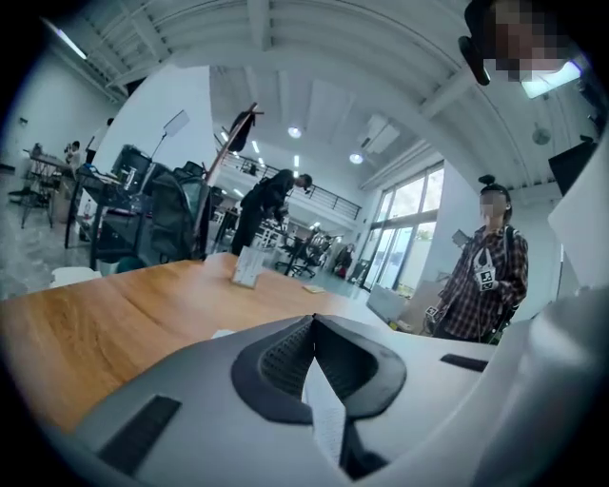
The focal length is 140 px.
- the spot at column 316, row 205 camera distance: 5.985 m.
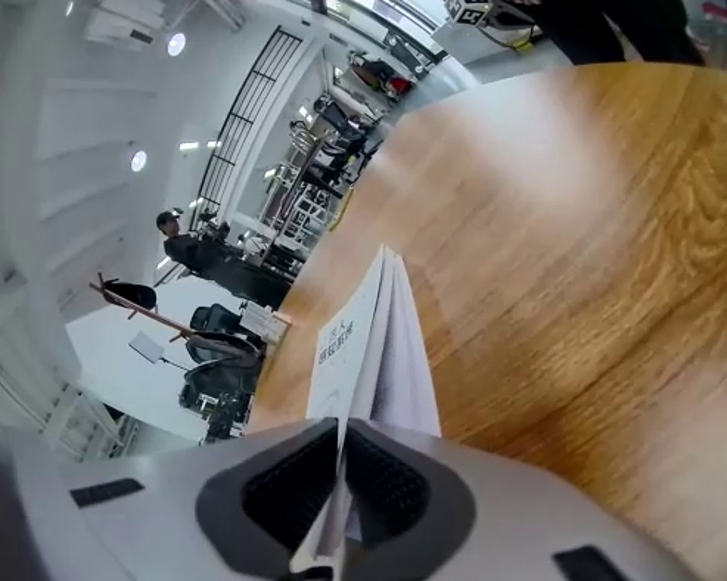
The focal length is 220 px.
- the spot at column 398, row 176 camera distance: 0.407 m.
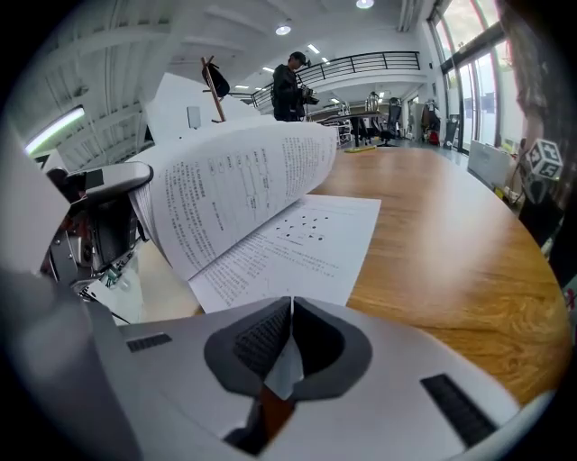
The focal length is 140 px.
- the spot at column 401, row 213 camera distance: 0.162 m.
